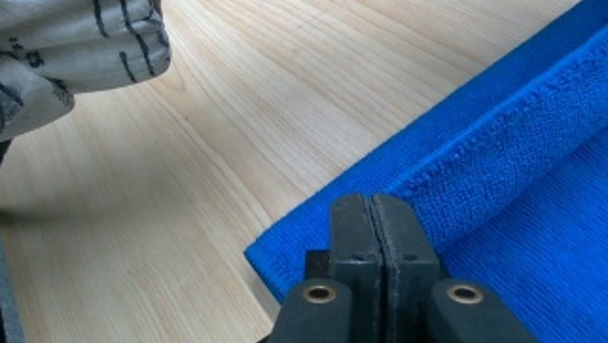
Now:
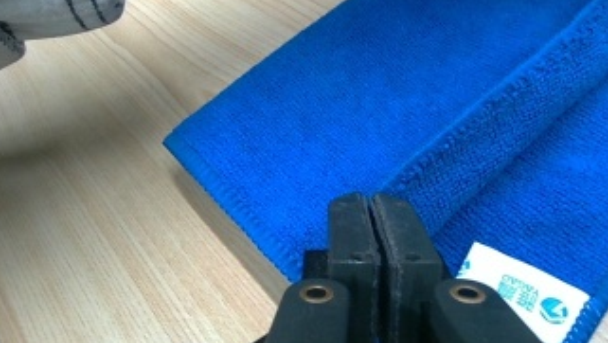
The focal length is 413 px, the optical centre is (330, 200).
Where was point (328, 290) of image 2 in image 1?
on the gripper
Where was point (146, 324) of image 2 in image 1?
out of view
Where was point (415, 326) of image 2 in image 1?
on the gripper
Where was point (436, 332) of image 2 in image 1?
on the gripper
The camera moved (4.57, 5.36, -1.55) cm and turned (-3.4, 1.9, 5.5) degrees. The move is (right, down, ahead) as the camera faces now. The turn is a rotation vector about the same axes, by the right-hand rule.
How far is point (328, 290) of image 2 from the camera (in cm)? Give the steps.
In image 1: it moves with the camera, so can't triangulate
Estimated depth ≈ 7.2 cm
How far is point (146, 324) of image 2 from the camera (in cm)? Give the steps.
In image 1: out of view, so can't triangulate
Estimated depth ≈ 15.2 cm
